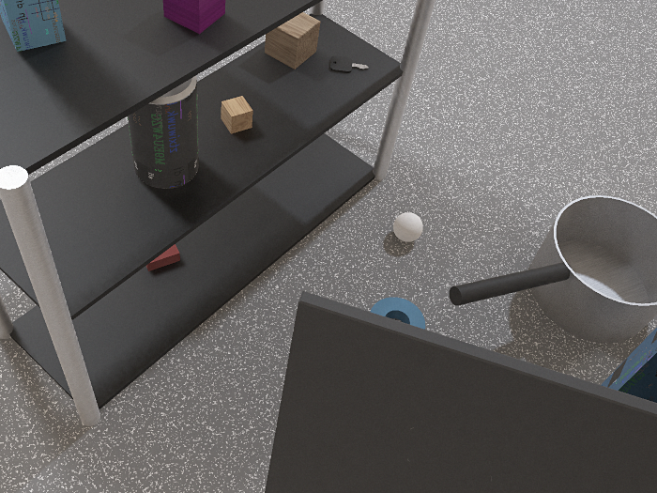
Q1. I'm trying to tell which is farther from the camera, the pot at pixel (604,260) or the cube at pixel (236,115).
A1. the pot

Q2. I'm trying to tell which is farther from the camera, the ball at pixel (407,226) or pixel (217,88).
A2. the ball at pixel (407,226)

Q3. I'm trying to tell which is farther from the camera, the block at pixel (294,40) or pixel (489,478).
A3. the block at pixel (294,40)

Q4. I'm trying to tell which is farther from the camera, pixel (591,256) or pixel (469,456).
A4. pixel (591,256)

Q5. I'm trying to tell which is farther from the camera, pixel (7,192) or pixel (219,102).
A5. pixel (219,102)

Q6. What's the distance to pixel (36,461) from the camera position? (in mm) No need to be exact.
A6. around 744 mm

